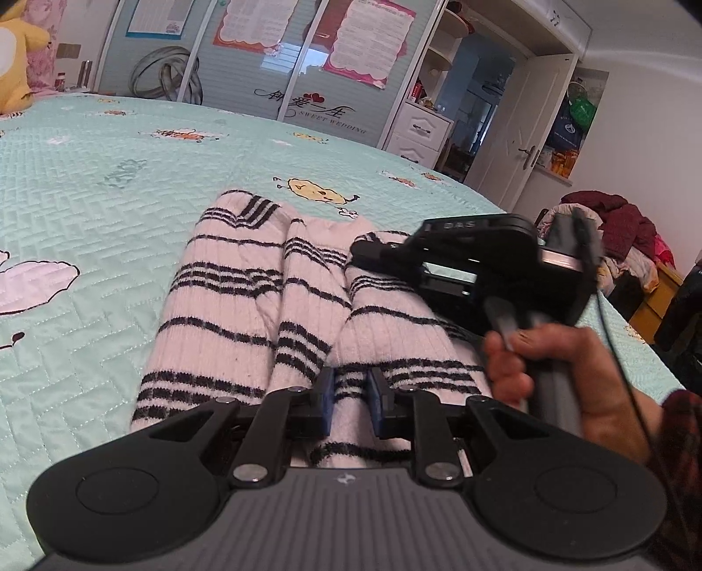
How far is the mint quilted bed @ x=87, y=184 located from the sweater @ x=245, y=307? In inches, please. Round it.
11 inches
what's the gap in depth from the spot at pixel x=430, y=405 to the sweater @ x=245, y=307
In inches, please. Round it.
3 inches
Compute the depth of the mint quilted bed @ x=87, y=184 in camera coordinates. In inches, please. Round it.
10 inches
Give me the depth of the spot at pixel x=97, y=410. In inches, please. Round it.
4 inches
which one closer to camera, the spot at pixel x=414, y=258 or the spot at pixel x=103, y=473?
The spot at pixel x=103, y=473
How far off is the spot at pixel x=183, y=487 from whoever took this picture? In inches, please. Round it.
2 inches
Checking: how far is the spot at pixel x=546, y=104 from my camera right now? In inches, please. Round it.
74 inches
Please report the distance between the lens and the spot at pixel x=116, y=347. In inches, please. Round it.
5 inches
